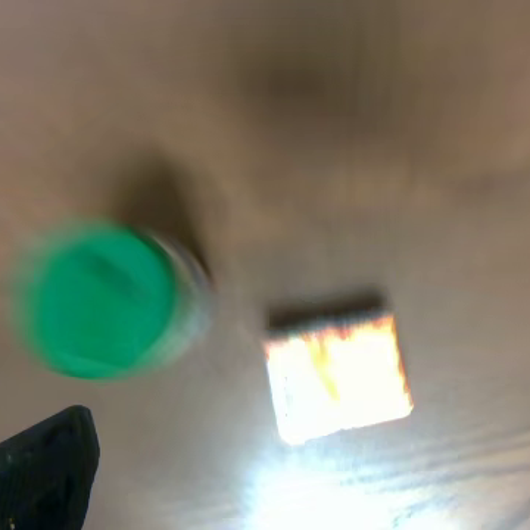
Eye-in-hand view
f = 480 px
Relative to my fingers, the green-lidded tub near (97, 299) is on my left.
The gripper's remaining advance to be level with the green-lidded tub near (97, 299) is 103 mm.
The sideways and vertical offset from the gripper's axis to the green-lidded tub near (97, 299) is 93 mm to the left and 29 mm down.
